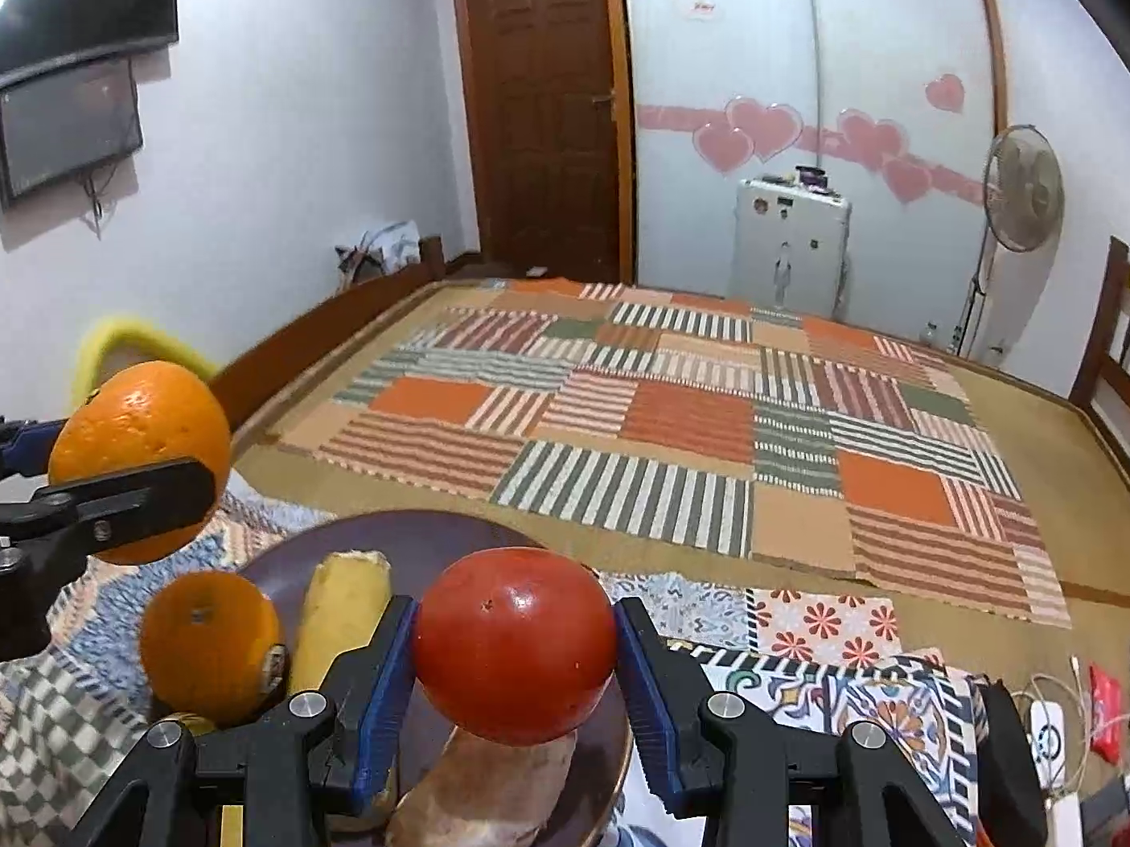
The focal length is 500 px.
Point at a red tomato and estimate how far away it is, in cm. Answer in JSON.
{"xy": [515, 633], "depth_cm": 9.7}
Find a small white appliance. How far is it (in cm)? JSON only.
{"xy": [791, 230], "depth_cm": 115.2}
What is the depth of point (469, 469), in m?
0.60
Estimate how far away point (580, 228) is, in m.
2.27
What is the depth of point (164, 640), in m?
0.14
